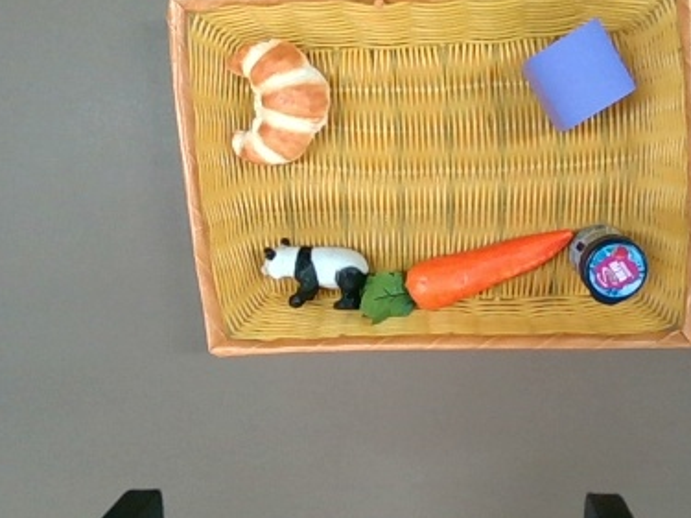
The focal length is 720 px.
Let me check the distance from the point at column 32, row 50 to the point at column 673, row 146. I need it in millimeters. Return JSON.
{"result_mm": 546}
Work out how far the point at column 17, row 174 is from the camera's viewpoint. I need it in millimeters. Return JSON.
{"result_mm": 670}
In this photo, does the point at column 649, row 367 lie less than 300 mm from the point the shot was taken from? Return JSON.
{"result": false}
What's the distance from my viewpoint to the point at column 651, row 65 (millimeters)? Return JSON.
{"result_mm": 539}
